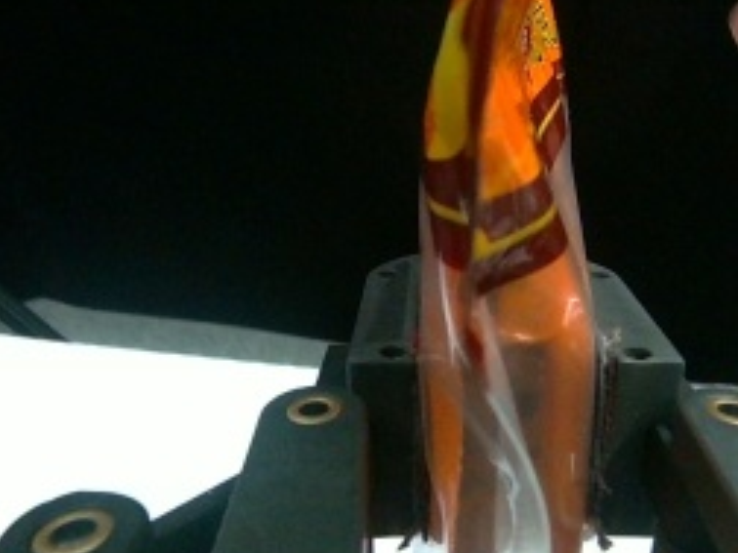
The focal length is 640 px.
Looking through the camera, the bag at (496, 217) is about 2.9 inches away.
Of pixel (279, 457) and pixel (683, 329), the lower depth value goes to pixel (279, 457).
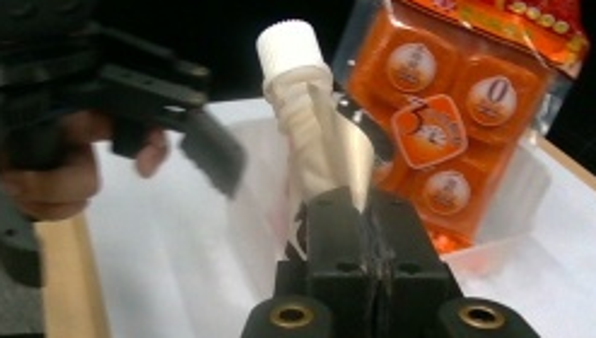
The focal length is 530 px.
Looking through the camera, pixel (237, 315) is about 14.6 inches away.
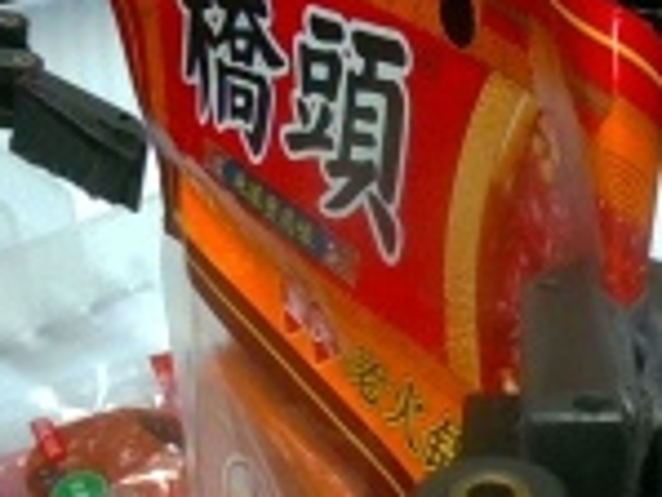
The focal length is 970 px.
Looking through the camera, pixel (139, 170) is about 10.9 inches away.
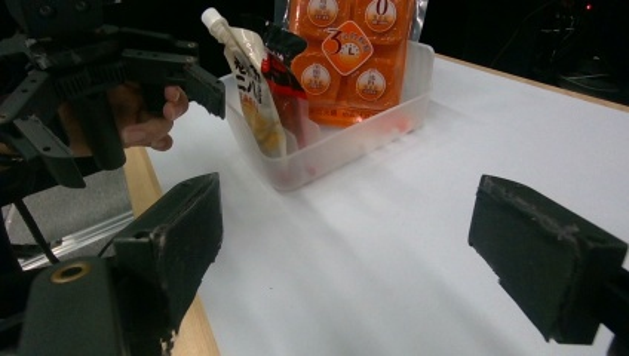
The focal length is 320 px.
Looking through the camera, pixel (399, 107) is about 14.0 inches away.
